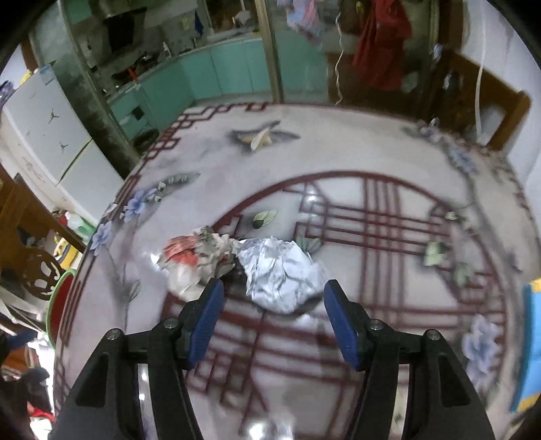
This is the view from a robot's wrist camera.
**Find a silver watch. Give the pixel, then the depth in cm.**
Not in the image

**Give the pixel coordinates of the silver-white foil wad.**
(282, 274)

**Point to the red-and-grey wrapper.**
(194, 259)

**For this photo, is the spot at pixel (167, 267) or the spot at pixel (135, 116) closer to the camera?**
The spot at pixel (167, 267)

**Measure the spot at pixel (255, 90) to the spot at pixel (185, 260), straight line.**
About 253.0 centimetres

